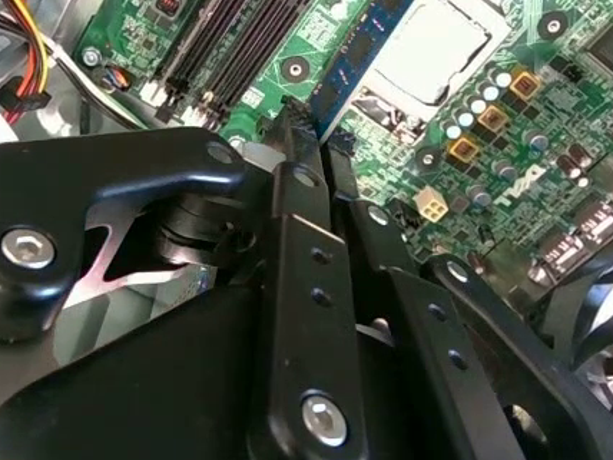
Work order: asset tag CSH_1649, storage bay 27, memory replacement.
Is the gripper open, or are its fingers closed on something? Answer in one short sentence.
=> The gripper looks closed or nearly closed, with its black fingers close together around the blue memory stick.
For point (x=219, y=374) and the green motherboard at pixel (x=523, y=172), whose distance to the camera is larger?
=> The green motherboard at pixel (x=523, y=172)
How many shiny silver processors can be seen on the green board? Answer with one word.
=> One
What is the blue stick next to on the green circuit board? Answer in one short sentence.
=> The blue stick is next to the shiny silver processor.
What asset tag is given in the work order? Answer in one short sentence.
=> The asset tag is CSH_1649.
